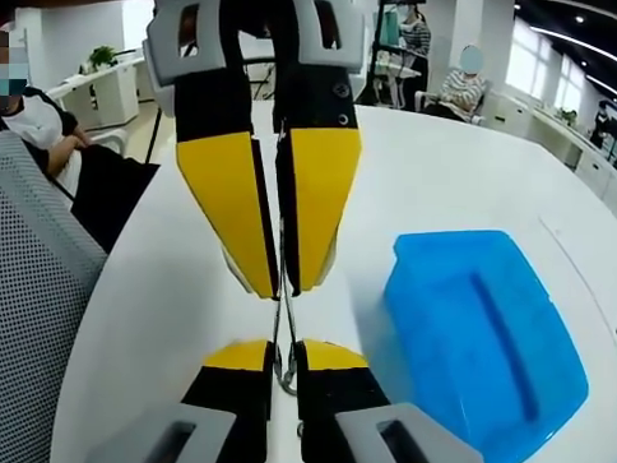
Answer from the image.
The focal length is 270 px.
- more distant: the surface at [152, 83] or the surface at [436, 78]: The surface at [436, 78]
- the surface at [170, 292] or the surface at [133, 217] in front: The surface at [170, 292]
- the surface at [232, 181]-the surface at [486, 139] closer to camera: The surface at [232, 181]
